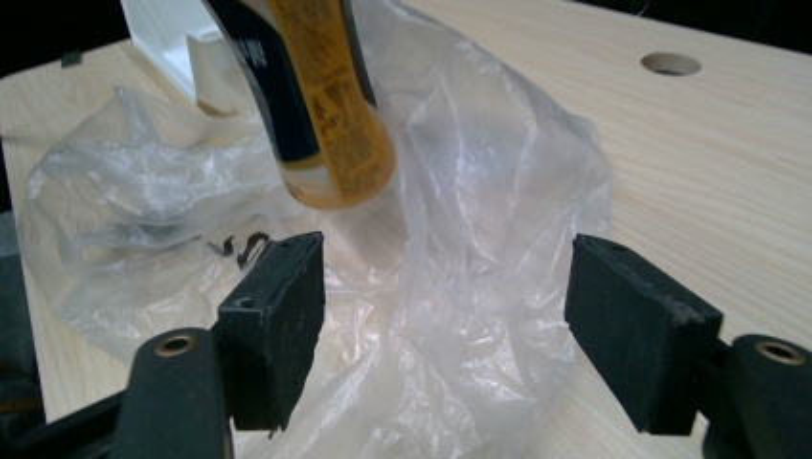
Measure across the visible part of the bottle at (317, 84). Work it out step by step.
Real size ~ 4.6 cm
Edge pixels: (262, 109), (363, 64)
Size in pixels = sqrt((363 - 262)**2 + (109 - 64)**2) = 111 px
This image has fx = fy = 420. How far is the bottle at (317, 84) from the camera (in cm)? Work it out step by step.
Distance from the camera = focal length * real size / size in pixels = 420 * 4.6 / 111 = 17.4 cm
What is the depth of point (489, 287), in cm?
21.6
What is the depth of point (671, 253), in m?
0.23
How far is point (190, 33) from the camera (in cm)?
32.2
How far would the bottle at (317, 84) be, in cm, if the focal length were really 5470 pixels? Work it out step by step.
Distance from the camera = focal length * real size / size in pixels = 5470 * 4.6 / 111 = 226.7 cm
